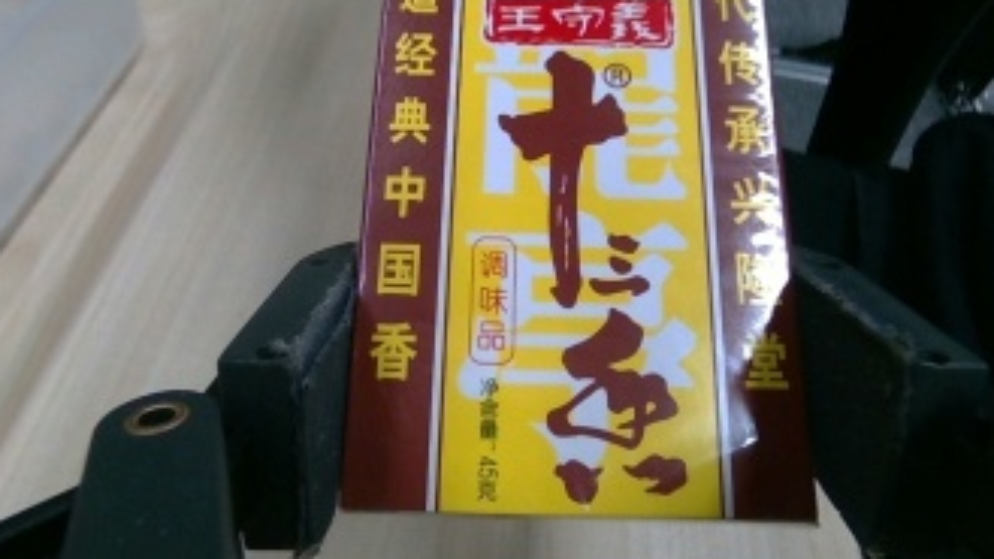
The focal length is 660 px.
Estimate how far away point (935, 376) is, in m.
0.061
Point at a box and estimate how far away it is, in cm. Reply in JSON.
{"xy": [575, 370], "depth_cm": 7.6}
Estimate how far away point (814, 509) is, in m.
0.072
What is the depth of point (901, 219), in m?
0.318
